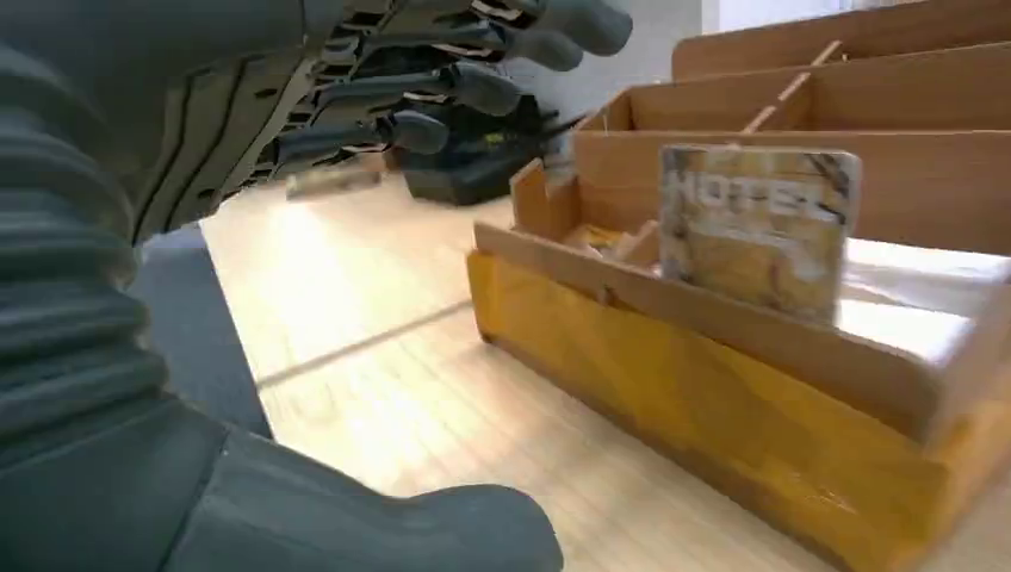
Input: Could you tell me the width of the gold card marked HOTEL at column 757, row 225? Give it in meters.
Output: 0.052 m.
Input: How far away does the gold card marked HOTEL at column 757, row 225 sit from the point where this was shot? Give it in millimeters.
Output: 138 mm.
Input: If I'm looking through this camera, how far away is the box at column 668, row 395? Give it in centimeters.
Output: 18.1 cm.
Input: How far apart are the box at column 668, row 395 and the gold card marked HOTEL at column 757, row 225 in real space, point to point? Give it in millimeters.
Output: 70 mm.
